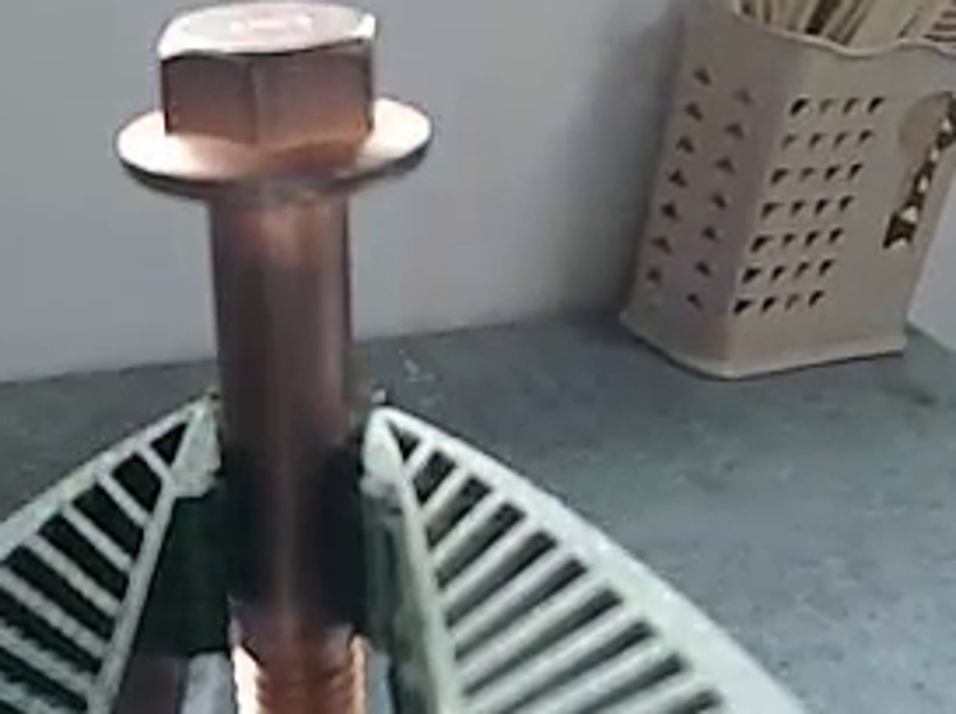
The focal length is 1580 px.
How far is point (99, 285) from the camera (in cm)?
59.5
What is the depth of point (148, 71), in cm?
57.0
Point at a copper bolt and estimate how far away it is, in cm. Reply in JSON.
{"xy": [267, 127], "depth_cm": 11.1}
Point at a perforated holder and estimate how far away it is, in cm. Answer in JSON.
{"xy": [807, 162], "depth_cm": 70.7}
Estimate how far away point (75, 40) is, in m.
0.55
